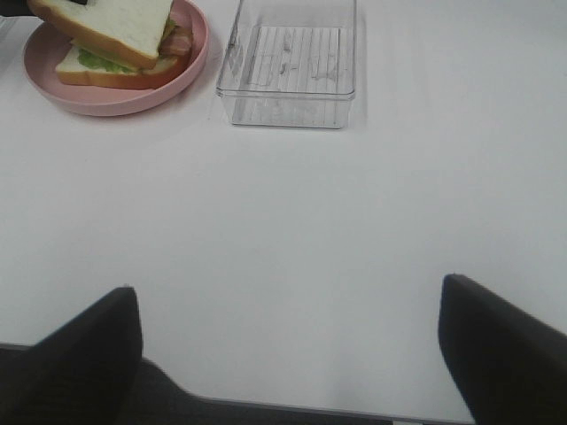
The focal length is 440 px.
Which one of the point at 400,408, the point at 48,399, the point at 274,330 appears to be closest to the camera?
the point at 48,399

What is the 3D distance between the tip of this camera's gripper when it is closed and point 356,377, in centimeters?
22.1

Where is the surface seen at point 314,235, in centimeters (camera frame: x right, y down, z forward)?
(2.7, 3.3, 37.9)

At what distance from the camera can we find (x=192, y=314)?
343 millimetres

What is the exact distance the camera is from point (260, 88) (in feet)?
1.597

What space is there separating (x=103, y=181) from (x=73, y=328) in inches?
13.92

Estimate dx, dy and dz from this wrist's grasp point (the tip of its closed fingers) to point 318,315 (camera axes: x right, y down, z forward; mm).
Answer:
(26, 60, 218)

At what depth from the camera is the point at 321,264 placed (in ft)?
1.191

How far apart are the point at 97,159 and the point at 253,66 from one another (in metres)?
0.199

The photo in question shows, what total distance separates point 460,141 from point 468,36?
6.52 inches

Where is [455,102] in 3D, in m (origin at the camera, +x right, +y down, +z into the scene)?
(0.177, -0.097, 0.460)

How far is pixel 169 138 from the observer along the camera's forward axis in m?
0.449

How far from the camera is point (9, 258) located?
0.377 meters

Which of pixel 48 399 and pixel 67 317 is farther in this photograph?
pixel 67 317

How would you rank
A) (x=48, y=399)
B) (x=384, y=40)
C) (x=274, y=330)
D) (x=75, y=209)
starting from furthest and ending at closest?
(x=384, y=40) → (x=75, y=209) → (x=274, y=330) → (x=48, y=399)

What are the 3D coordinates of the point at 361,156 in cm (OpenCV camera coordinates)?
(7.5, -3.9, 42.6)

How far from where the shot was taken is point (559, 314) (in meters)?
0.332

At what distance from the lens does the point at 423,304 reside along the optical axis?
341 millimetres

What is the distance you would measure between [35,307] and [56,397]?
1.043 ft

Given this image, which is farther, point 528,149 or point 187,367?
point 528,149

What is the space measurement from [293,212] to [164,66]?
0.726 ft

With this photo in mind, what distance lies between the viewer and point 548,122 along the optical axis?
0.439 meters

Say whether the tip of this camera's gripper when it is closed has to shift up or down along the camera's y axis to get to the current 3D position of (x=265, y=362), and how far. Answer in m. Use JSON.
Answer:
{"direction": "down", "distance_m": 0.089}

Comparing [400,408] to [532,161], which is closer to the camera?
[400,408]

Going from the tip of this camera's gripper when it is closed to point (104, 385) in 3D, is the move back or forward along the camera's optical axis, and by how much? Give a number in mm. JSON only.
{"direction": "back", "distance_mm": 22}

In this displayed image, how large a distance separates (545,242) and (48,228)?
42.1 cm

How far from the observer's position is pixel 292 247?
0.372 m
